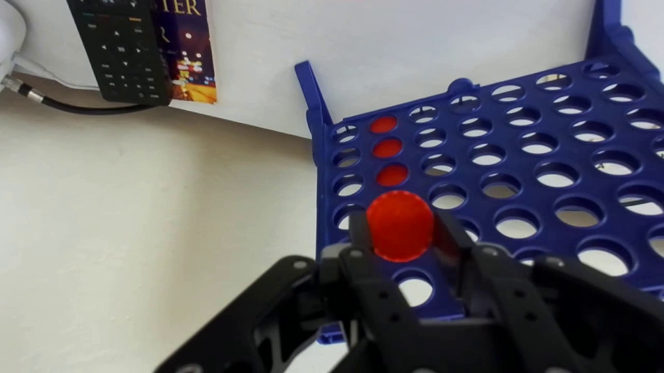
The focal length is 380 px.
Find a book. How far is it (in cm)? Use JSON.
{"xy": [189, 31], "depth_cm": 29.8}
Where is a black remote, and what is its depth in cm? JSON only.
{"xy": [116, 52], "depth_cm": 28.1}
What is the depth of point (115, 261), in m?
0.320
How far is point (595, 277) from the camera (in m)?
0.111
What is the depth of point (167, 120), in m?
0.415
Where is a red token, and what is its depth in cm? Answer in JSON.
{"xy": [399, 225], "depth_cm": 16.1}
